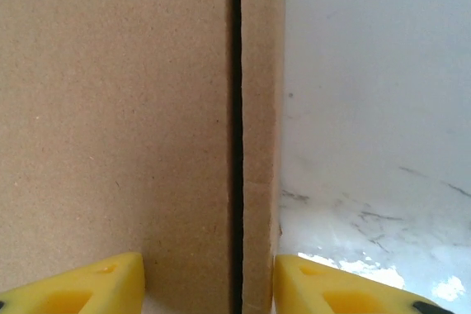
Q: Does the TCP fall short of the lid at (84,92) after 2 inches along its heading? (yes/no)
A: No
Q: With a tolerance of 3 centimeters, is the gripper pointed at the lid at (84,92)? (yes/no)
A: No
